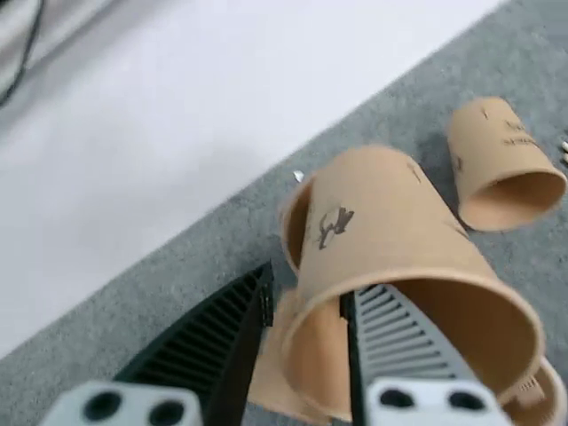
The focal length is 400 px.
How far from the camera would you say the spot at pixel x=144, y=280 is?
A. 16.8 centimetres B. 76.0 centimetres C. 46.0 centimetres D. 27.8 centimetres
C. 46.0 centimetres
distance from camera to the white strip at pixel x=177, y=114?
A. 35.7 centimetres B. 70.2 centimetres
A. 35.7 centimetres
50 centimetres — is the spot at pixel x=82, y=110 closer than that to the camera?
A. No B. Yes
B. Yes
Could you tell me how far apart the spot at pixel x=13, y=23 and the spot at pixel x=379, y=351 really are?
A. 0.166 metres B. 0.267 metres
B. 0.267 metres
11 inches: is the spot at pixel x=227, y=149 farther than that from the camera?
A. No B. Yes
B. Yes
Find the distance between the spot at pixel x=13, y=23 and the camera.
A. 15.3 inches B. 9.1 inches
B. 9.1 inches
